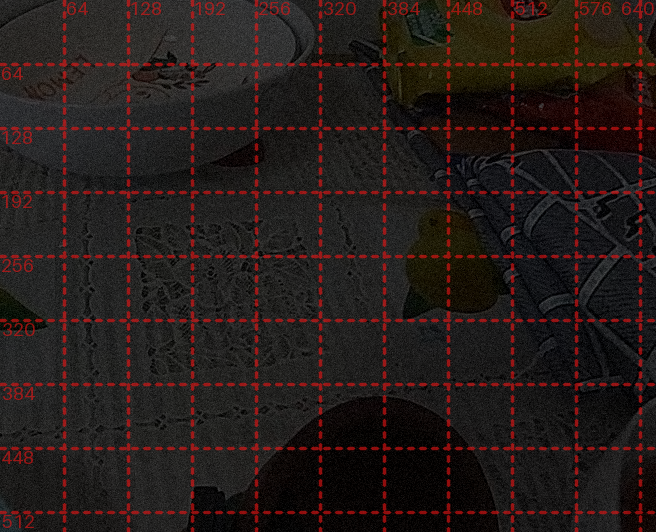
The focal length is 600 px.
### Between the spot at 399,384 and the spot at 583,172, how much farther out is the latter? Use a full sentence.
From the camera, the spot at 583,172 is more distant than the spot at 399,384 by 70 mm.

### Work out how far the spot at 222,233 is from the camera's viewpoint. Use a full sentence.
Seen from the camera, the spot at 222,233 lies at a depth of 280 mm.

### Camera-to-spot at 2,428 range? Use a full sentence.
The spot at 2,428 is at a depth of 193 mm.

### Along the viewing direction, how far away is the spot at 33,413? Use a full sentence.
The camera sees the spot at 33,413 at a depth of 200 mm.

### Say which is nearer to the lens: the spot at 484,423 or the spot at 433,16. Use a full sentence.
Of the spot at 484,423 and the spot at 433,16, the lower depth value goes to the spot at 484,423.

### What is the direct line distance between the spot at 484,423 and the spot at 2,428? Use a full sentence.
Going straight from the spot at 484,423 to the spot at 2,428 covers 194 mm.

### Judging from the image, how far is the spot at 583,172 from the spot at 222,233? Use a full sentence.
The direct distance between the spot at 583,172 and the spot at 222,233 works out to 202 mm.

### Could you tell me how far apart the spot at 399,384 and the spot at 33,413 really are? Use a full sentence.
The spot at 399,384 and the spot at 33,413 are 148 mm apart.

